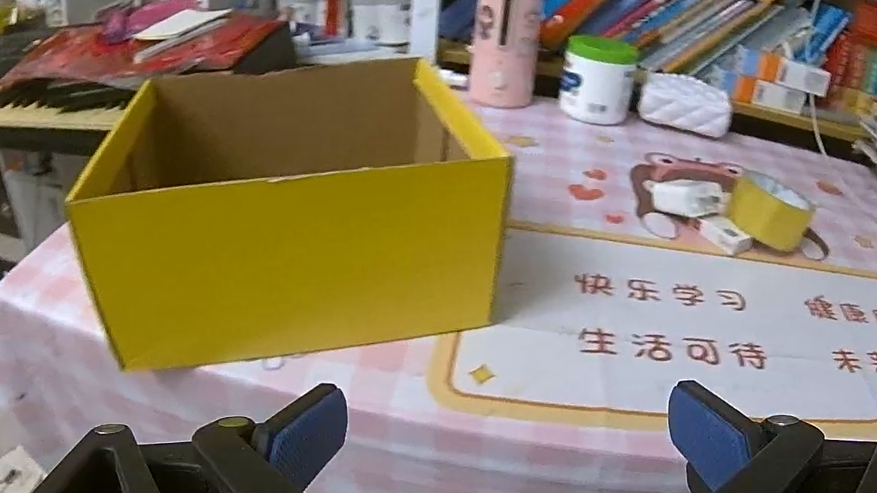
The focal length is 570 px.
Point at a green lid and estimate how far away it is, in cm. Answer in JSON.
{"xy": [603, 51], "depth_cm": 66.4}
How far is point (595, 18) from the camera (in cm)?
80.4
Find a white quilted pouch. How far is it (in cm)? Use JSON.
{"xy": [684, 102], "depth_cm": 70.8}
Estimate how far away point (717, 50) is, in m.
0.799
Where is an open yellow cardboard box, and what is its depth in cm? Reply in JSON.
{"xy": [286, 253], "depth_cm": 27.9}
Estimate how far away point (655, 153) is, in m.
0.657
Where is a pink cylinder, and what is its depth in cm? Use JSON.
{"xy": [504, 42], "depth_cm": 67.5}
